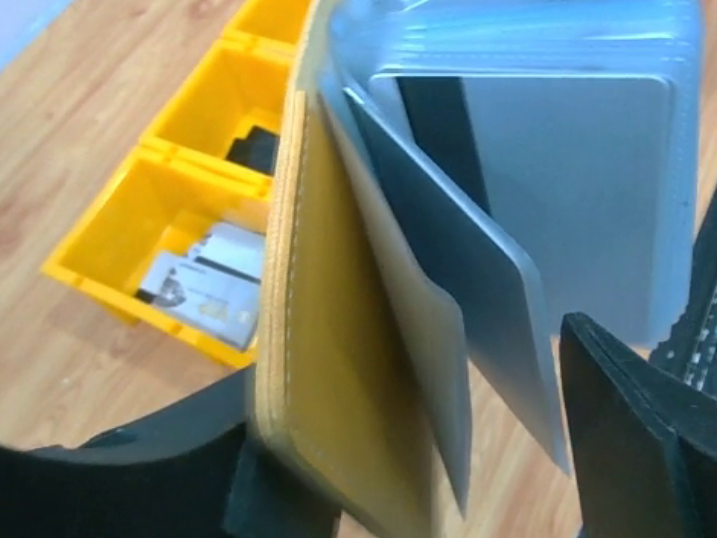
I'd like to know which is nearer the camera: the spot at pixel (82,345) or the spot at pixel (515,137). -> spot at pixel (515,137)
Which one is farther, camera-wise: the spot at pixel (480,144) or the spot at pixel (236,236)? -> spot at pixel (236,236)
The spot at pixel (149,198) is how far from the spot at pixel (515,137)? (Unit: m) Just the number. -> 0.480
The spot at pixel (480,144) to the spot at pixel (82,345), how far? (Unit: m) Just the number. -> 0.505
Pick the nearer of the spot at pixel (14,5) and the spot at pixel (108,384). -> spot at pixel (108,384)
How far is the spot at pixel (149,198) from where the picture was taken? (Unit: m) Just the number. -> 0.559
